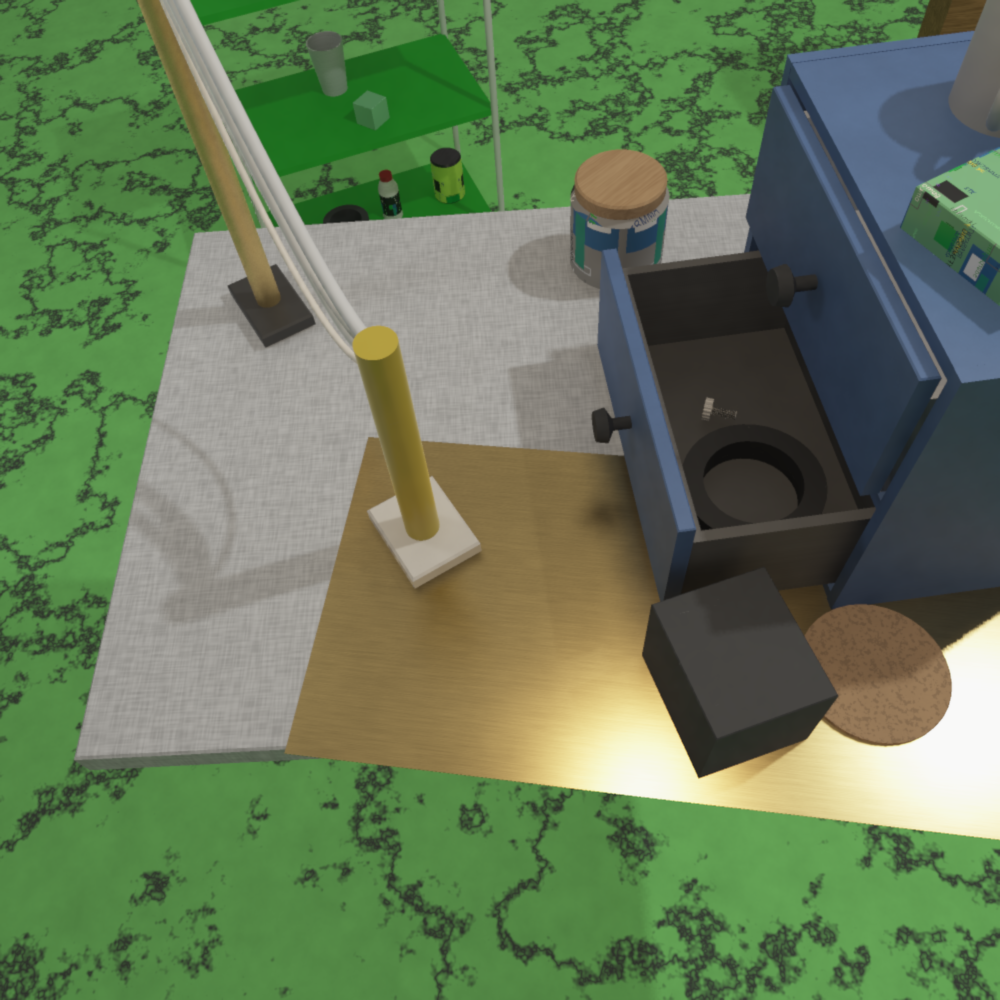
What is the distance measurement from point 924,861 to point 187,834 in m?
1.13

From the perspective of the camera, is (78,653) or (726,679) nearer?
(726,679)

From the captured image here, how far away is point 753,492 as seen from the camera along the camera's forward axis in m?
0.70

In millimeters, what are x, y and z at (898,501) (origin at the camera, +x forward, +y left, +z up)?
(535, -240, -1)

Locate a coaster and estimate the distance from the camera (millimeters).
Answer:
[881,674], 626 millimeters

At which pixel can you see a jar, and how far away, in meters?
[617,212], 0.771 meters

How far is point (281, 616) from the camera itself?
2.246ft

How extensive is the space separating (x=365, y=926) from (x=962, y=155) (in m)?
1.25

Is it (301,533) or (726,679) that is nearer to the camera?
(726,679)

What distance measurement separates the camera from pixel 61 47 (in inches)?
105.94

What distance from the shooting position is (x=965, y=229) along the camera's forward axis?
18.33 inches

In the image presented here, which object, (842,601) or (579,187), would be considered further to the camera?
(579,187)

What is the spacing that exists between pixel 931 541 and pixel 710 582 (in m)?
0.15

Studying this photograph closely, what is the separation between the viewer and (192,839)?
1.40 m

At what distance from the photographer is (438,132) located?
235.2 centimetres

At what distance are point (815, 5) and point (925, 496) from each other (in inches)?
101.27

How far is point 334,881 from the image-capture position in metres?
1.36

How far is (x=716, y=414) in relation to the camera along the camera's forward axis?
2.412ft

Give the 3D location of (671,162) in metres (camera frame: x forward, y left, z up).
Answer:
(2.228, -0.430, 0.846)
